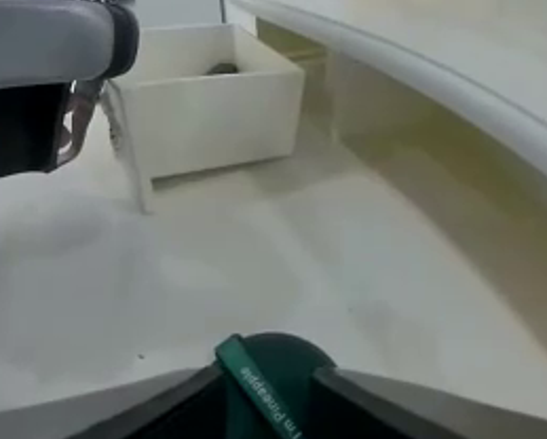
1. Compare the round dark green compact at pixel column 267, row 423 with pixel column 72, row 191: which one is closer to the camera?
the round dark green compact at pixel column 267, row 423
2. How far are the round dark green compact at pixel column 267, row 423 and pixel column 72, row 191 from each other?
about 190 mm
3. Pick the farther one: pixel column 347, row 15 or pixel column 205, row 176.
pixel column 205, row 176
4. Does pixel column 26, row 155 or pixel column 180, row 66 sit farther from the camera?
pixel column 180, row 66
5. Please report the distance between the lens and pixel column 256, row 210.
about 181 mm
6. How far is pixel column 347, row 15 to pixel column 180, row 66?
about 176 mm
